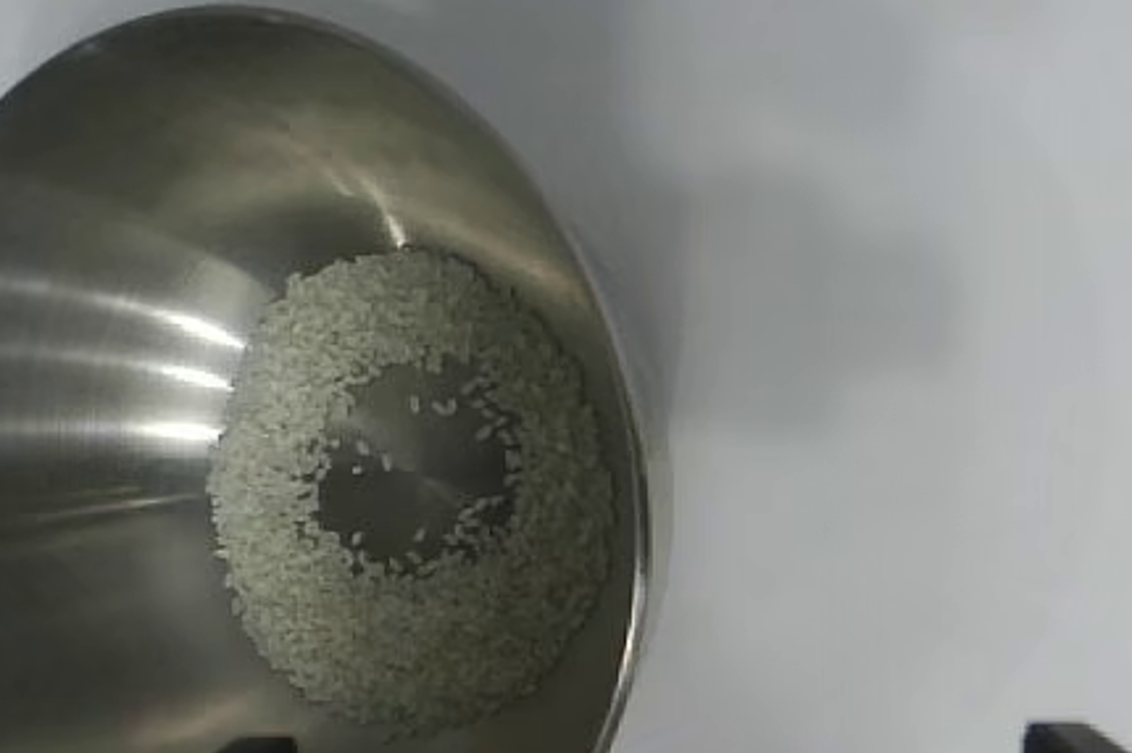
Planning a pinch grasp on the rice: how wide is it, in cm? 11.1cm.
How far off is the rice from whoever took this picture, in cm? 37.1cm.
